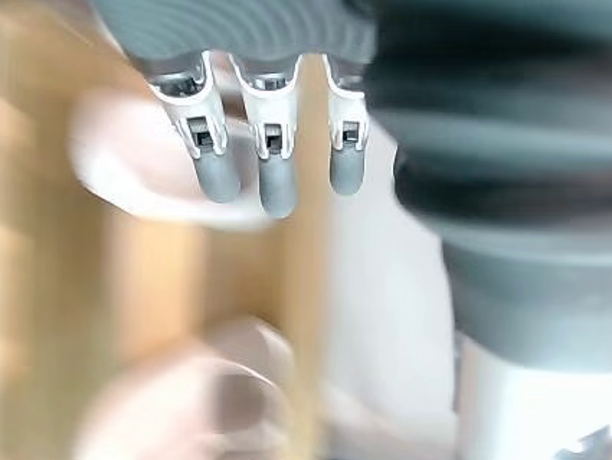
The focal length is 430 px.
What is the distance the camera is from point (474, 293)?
0.07 metres

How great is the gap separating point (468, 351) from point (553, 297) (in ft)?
0.07

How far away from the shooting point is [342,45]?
76mm

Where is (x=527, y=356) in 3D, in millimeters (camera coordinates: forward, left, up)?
(62, -32, -18)

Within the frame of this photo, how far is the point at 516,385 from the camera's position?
0.215ft

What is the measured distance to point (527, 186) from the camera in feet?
0.18

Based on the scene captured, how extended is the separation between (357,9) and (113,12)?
44 millimetres

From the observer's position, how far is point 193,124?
0.448 ft

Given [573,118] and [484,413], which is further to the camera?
[484,413]

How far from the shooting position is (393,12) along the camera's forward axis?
0.187 feet

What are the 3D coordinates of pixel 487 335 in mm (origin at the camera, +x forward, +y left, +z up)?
(66, -28, -16)

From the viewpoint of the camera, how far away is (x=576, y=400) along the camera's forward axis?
63 millimetres

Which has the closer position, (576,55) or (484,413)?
(576,55)

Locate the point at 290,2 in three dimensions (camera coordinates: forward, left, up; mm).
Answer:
(69, 2, 34)

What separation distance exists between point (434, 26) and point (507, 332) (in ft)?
0.14

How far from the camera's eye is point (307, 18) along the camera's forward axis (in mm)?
71

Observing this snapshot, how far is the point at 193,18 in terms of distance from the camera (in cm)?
7.8

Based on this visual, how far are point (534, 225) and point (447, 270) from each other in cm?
2.0
